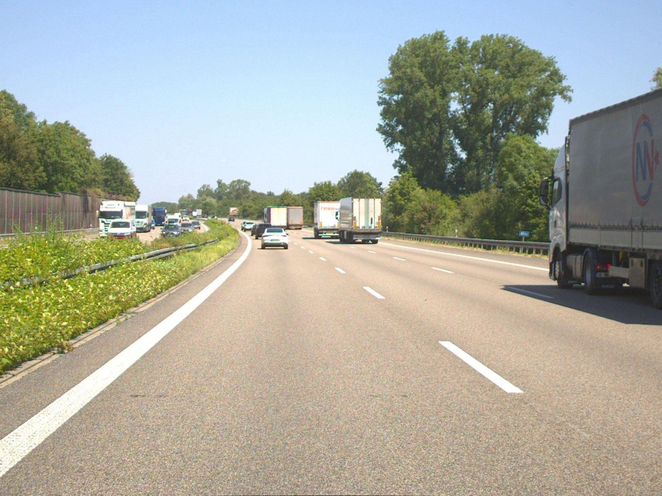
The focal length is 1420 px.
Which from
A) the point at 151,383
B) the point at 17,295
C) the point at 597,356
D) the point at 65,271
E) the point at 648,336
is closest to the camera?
the point at 151,383

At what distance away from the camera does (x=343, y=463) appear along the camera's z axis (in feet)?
30.3

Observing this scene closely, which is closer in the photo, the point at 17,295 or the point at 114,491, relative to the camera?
the point at 114,491

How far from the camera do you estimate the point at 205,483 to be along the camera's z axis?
333 inches

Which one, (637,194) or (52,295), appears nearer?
(52,295)

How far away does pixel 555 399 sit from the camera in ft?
41.9

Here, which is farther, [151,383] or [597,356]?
[597,356]

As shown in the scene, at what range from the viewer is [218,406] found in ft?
39.9

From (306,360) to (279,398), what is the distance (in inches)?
149

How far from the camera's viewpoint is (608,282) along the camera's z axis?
31816mm

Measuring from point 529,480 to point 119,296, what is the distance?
17.0m

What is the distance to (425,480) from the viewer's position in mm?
8610

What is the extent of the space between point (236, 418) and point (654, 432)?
3.24 metres

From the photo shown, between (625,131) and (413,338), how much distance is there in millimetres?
12115

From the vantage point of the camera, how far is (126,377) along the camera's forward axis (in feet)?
47.2

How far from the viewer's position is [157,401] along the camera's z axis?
1248 centimetres

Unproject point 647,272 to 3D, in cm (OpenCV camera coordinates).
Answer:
(632, 48, 2843)

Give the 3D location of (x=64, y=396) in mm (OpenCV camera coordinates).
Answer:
(-2407, 1335, 12758)

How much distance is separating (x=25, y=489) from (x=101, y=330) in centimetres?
1334

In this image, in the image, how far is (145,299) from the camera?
27.3 meters

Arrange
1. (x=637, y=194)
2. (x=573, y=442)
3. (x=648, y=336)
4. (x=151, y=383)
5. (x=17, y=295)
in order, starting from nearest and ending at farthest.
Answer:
(x=573, y=442) → (x=151, y=383) → (x=17, y=295) → (x=648, y=336) → (x=637, y=194)

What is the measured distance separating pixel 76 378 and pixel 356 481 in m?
6.37

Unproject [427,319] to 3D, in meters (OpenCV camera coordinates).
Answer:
(1.62, 1.19, 23.91)
